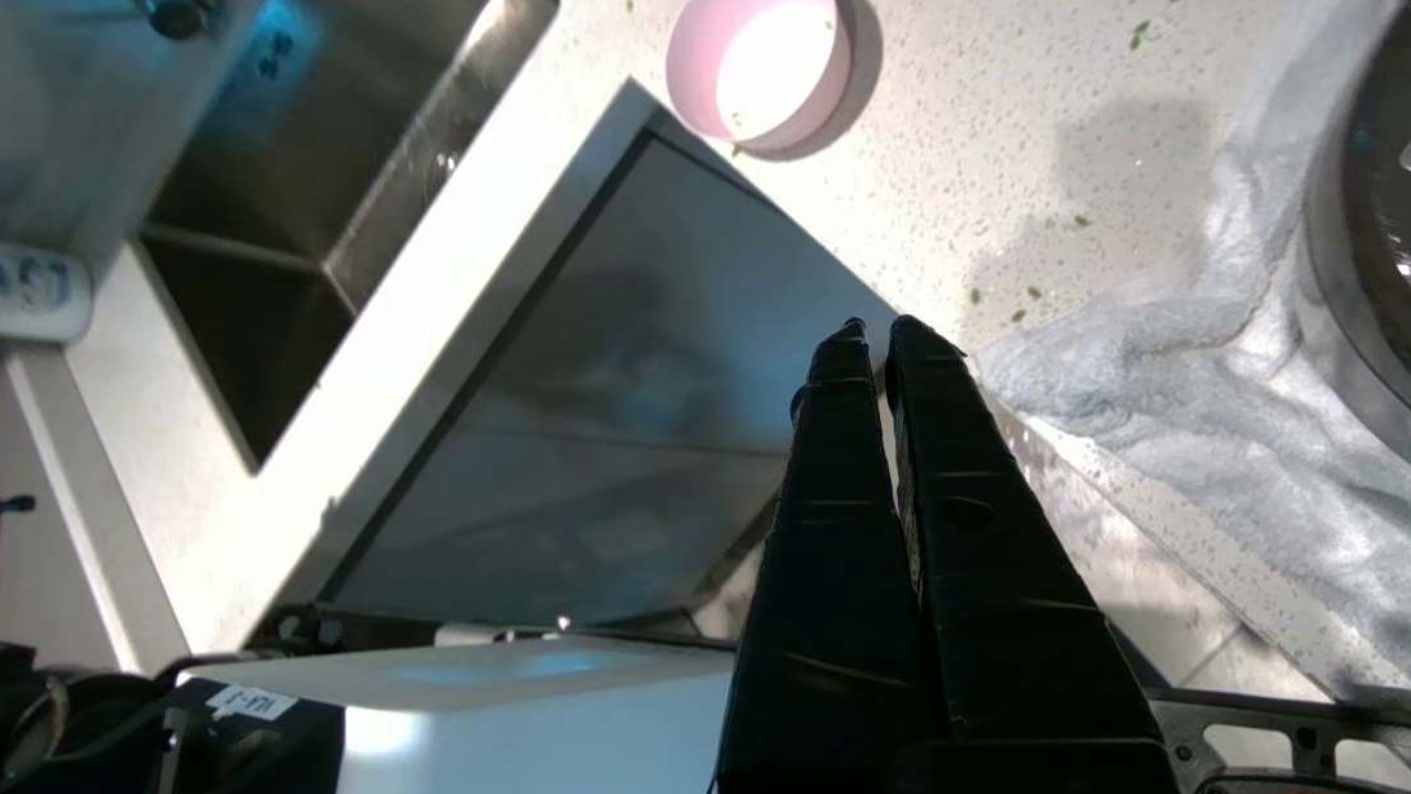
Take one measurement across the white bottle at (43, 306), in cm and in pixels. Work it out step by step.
Actual size ~ 9.5 cm
Endpoints: (43, 250), (43, 340)
Size in the image = 340 - 250 = 90 px
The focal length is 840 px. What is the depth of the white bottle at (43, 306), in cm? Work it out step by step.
Distance from the camera = focal length * actual size / size in the image = 840 * 9.5 / 90 = 88.7 cm
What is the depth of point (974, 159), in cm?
46.3
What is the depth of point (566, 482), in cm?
90.7
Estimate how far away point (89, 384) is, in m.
0.87
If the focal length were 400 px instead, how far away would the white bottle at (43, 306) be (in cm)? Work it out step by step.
Distance from the camera = focal length * actual size / size in the image = 400 * 9.5 / 90 = 42.2 cm
